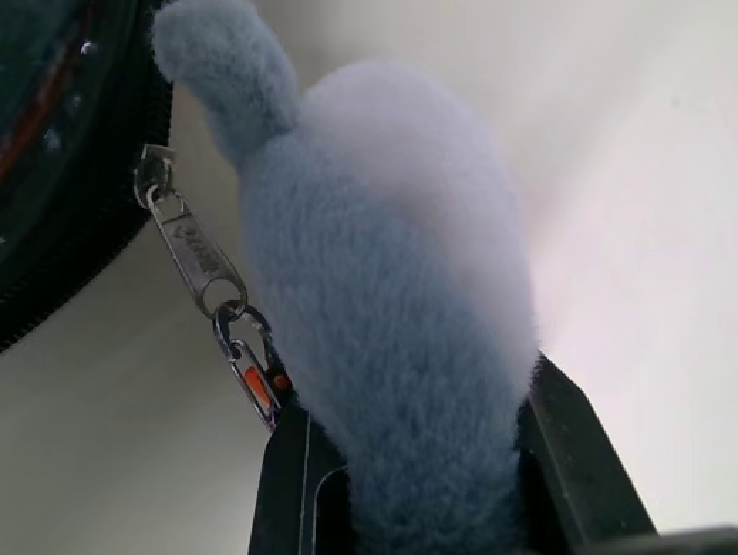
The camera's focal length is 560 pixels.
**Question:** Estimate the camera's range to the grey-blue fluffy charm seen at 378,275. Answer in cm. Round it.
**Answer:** 6 cm.

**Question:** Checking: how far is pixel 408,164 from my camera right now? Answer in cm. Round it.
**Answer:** 7 cm.

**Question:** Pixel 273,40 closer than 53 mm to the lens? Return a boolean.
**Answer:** False

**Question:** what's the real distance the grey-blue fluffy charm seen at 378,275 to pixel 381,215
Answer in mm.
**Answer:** 7 mm.

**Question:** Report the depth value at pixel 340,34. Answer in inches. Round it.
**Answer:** 5 in.

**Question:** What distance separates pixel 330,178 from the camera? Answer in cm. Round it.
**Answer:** 6 cm.

